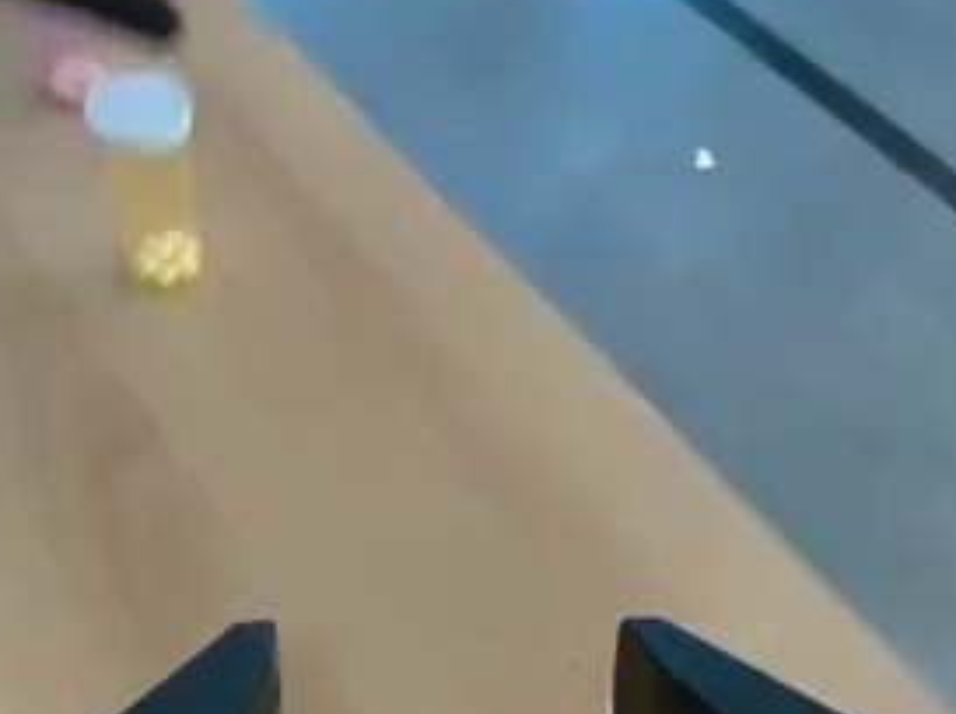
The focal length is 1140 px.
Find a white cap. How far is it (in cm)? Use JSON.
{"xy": [138, 106], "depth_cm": 28.7}
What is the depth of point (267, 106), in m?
0.373
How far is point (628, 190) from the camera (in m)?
1.702
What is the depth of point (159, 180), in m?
0.293
